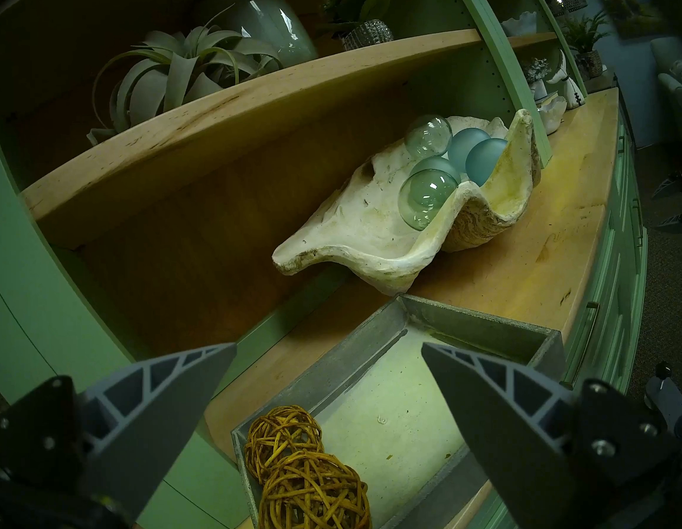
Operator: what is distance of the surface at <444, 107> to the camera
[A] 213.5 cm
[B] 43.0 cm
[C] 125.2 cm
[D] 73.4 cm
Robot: D
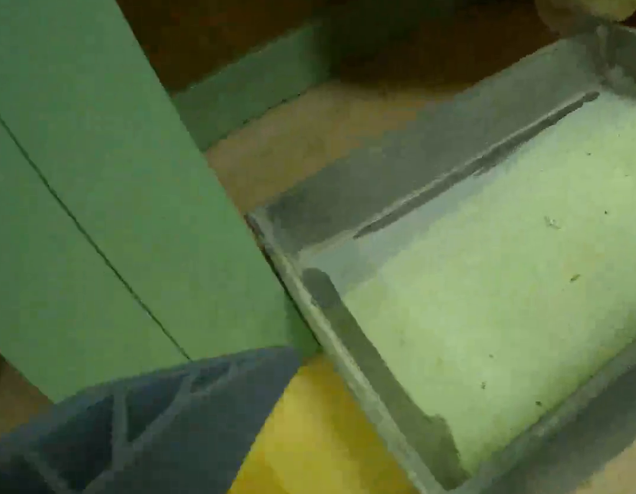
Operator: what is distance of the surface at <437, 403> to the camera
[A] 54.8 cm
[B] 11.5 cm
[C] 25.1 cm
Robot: C
